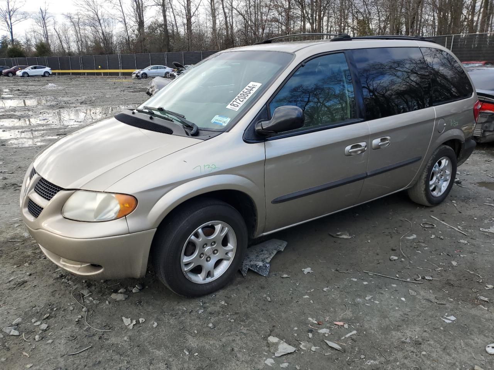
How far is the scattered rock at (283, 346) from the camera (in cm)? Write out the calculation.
Endpoints: (267, 337), (294, 352)
Actual size ≈ 20.0 cm
Size in the image = √((294 - 267)² + (352 - 337)²) = 31 px
Focal length ≈ 390 px
Distance from the camera = focal length · actual size / size in the image = 390 · 20.0 / 31 = 251.6 cm
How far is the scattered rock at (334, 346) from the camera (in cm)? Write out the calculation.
Endpoints: (324, 341), (343, 350)
Actual size ≈ 14.2 cm
Size in the image = √((343 - 324)² + (350 - 341)²) = 21 px
Distance from the camera = focal length · actual size / size in the image = 390 · 14.2 / 21 = 263.7 cm
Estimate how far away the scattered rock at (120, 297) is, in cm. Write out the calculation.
Endpoints: (110, 296), (127, 297)
Actual size ≈ 13.1 cm
Size in the image = √((127 - 110)² + (297 - 296)²) = 17 px
Distance from the camera = focal length · actual size / size in the image = 390 · 13.1 / 17 = 300.5 cm
